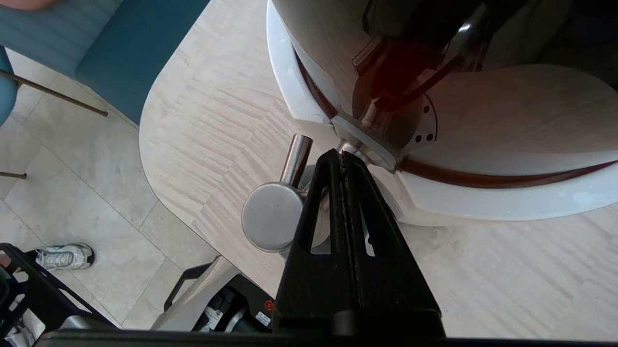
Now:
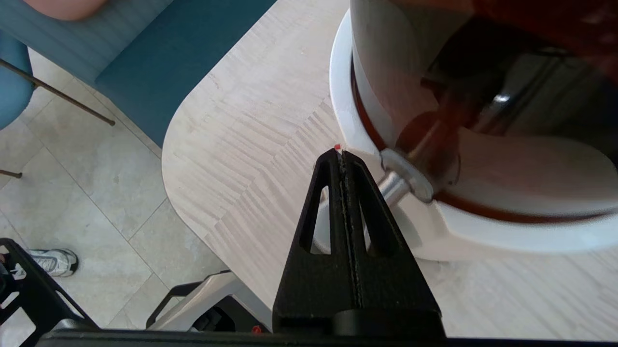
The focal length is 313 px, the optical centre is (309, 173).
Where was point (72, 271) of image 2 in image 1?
[89, 263]
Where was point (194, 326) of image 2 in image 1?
[209, 305]
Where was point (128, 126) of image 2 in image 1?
[120, 115]
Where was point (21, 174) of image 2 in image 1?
[26, 175]
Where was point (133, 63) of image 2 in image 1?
[111, 49]
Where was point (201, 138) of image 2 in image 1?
[176, 121]
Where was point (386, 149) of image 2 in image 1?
[335, 117]
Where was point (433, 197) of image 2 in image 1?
[396, 168]
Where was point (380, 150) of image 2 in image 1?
[330, 118]
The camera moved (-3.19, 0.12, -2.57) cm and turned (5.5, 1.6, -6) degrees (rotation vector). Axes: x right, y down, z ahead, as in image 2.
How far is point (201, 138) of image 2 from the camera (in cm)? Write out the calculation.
Match in image 1: (176, 121)
Lens distortion: small
Corrected for the turn = (176, 121) rotated by (-5.5, -1.6, 6) degrees = (172, 137)
Disparity in x = 172 - 201 = -29 px
Pixels from centre = 172 - 309 = -137 px
Depth = (focal length · move right - pixels from centre · move ahead) / disparity = (313 · (-3.19) - (-137) · (-2.57)) / (-29) = (-998.47 - 352.09) / (-29) = -1350.56 / (-29) = 46.6 cm
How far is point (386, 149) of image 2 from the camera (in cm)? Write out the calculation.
Match in image 1: (335, 117)
Lens distortion: small
Corrected for the turn = (335, 117) rotated by (-5.5, -1.6, 6) degrees = (330, 150)
Disparity in x = 330 - 386 = -56 px
Pixels from centre = 330 - 309 = 21 px
Depth = (focal length · move right - pixels from centre · move ahead) / disparity = (313 · (-3.19) - 21 · (-2.57)) / (-56) = (-998.47 - (-53.97)) / (-56) = -944.5 / (-56) = 16.9 cm
